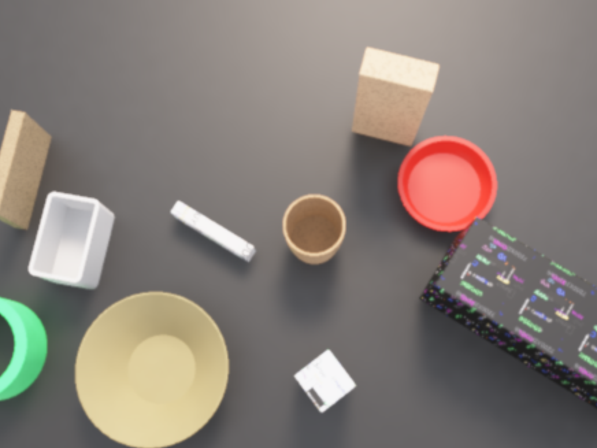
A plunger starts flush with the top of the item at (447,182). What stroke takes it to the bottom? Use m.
0.017

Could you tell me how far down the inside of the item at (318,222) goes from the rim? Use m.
0.061

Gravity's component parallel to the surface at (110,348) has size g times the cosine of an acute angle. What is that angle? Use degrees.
41

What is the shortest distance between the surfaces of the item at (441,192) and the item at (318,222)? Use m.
0.066

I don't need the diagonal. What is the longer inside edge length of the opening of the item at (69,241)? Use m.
0.073

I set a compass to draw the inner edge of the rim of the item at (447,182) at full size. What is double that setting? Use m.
0.087

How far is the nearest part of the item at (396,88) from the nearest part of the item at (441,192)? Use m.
0.007

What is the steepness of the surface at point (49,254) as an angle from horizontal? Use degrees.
89

